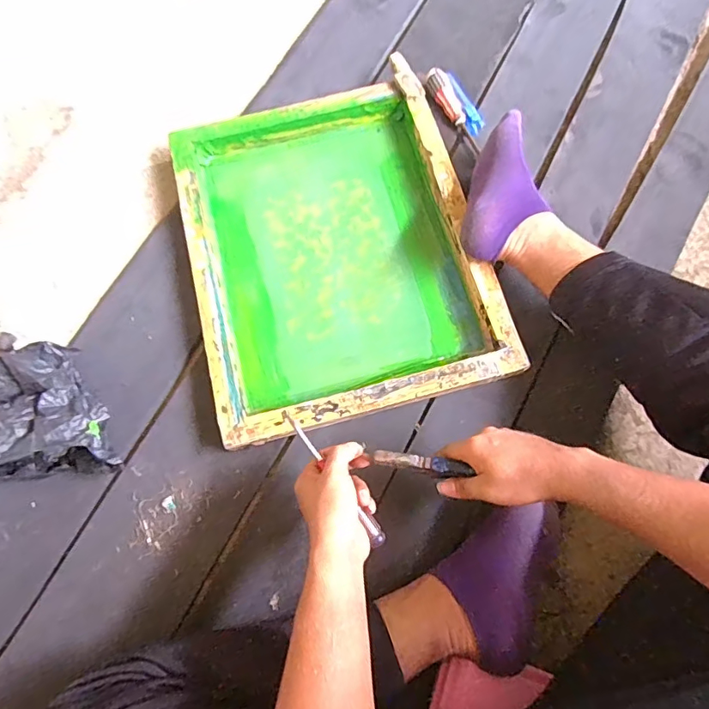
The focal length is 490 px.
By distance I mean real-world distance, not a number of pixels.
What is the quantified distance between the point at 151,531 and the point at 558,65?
967 millimetres

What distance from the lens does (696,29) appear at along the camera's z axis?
830 mm

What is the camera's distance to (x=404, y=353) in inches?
27.08

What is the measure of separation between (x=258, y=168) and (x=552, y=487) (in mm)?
634

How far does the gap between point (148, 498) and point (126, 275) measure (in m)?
0.337

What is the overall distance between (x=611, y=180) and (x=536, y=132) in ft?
0.477

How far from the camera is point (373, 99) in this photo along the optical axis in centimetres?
76.4

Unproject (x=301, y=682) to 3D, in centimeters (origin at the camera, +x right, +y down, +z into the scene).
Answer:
(-4.1, 25.6, 37.8)

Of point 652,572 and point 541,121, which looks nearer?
point 652,572

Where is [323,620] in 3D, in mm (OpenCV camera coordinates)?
(-27, 226, 413)

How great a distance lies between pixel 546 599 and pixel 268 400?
414mm

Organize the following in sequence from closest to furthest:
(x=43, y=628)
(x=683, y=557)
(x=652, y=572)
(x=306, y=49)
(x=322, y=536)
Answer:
(x=683, y=557), (x=322, y=536), (x=652, y=572), (x=43, y=628), (x=306, y=49)

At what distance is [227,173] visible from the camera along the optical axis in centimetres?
77.3

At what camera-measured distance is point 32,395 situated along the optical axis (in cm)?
60.0

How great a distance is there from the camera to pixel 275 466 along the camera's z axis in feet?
2.152

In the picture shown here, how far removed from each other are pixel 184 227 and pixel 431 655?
62.7 centimetres

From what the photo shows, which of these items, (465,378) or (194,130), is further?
(194,130)

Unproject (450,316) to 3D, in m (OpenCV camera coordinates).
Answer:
(0.138, -0.055, 0.701)

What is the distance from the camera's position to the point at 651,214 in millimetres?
739

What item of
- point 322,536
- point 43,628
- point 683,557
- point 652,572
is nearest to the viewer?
point 683,557

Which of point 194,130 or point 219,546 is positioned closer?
point 219,546

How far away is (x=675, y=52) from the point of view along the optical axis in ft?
2.697

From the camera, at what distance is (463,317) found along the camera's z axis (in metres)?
0.702
